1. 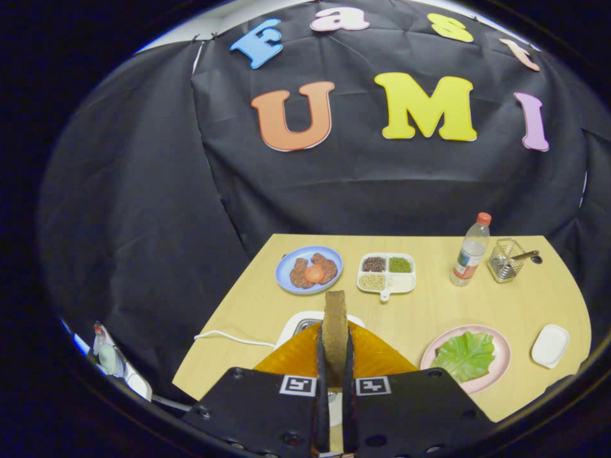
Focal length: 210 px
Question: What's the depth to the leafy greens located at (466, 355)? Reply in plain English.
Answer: It's 0.223 m away.

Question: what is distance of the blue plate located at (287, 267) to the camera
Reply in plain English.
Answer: 0.622 m or so.

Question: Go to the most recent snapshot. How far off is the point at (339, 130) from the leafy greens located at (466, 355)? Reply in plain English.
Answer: It's about 0.816 m.

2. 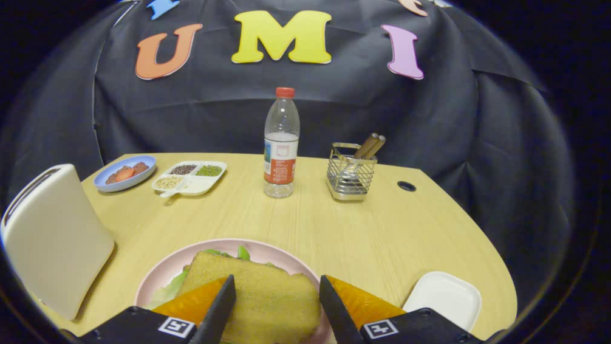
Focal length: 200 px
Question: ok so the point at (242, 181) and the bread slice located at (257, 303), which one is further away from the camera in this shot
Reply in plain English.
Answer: The point at (242, 181) sits farther back.

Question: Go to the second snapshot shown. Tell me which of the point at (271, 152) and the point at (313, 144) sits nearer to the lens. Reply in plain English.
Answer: The point at (271, 152), by the look of it.

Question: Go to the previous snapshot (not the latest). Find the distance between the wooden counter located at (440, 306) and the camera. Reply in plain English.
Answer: Around 0.380 m.

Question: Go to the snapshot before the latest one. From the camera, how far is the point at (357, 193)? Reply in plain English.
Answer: The depth is 0.740 m.

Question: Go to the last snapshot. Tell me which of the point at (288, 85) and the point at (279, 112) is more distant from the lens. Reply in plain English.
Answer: The point at (288, 85) is deeper.

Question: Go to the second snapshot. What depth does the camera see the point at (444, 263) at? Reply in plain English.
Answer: 0.225 m from the camera.

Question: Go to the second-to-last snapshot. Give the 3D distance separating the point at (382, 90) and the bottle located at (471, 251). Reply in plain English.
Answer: About 0.642 m, straight-line.

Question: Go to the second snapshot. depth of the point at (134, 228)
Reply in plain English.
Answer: Roughly 0.230 m.

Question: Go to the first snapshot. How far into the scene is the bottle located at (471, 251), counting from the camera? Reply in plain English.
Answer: Its depth is about 0.351 m.

